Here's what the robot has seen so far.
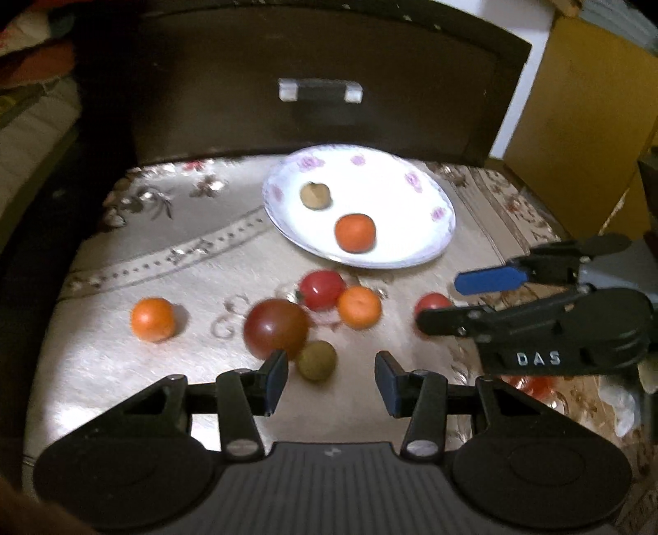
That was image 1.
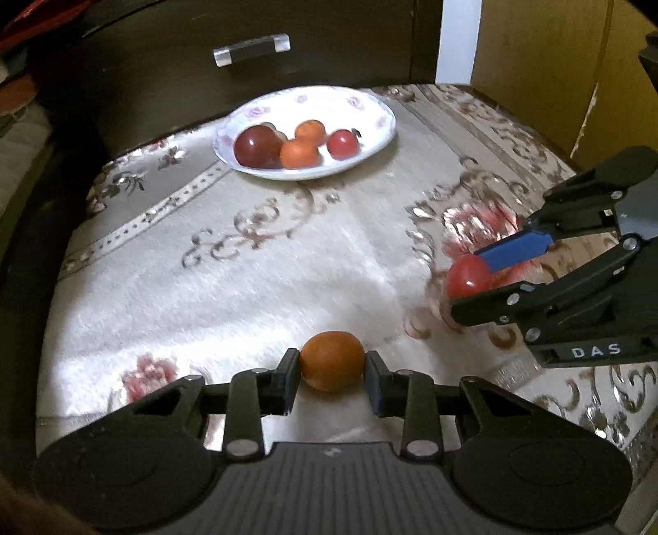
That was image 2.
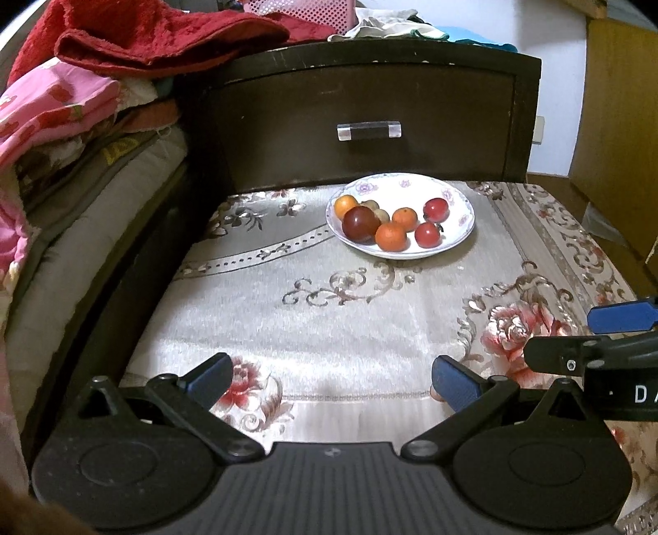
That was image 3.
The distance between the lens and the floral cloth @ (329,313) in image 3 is 292 mm.
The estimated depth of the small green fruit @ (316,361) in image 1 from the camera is 180 mm.
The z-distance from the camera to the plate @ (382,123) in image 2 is 273 mm.
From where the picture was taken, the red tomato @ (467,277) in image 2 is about 159 mm away.
